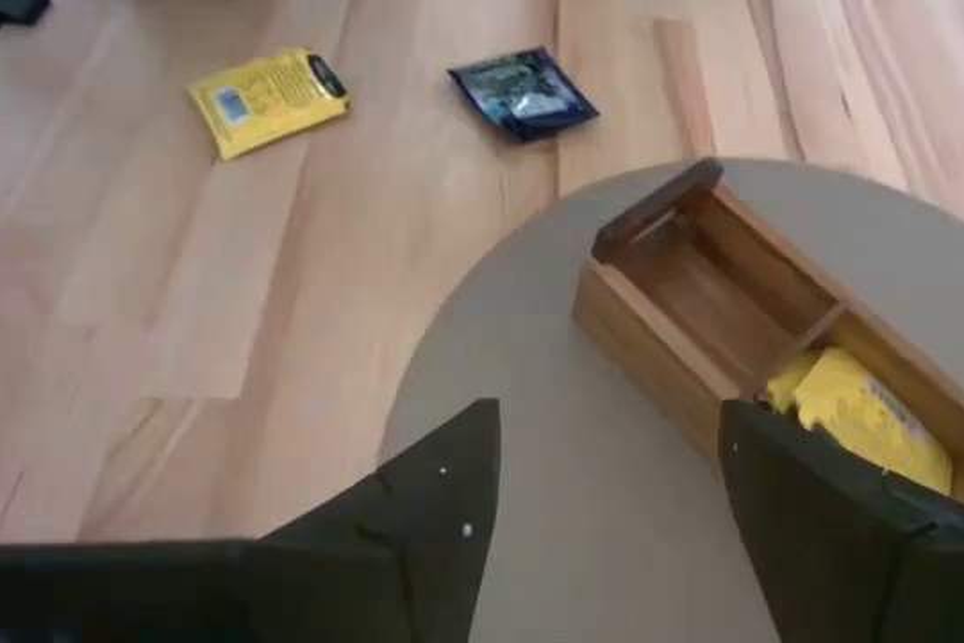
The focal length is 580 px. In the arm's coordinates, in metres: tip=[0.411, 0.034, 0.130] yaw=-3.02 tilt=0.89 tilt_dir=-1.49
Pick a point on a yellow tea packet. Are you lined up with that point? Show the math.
Yellow tea packet: pixel (868, 402)
Going straight down, the gripper lands at: (569, 546)
Error right in the picture: about 0.110 m
Error up in the picture: about 0.045 m
Picture right, in the arm's axes = (cos(yaw), sin(yaw)) = (cos(-3.02), sin(-3.02)) = (-0.993, -0.121)
Picture up, in the arm's axes = (-sin(yaw), cos(yaw)) = (0.121, -0.993)
Move = error right * picture right + error up * picture up = 0.110 * (-0.993, -0.121) + 0.045 * (0.121, -0.993) = (-0.104, -0.058) m
Goal = tip + move = (0.411, 0.034) + (-0.104, -0.058) = (0.307, -0.024) m
Length of the move = sqrt((-0.104)^2 + (-0.058)^2) = 0.119 m
Lined up (within 0.02 m)? 0.119 >= 0.02, so no
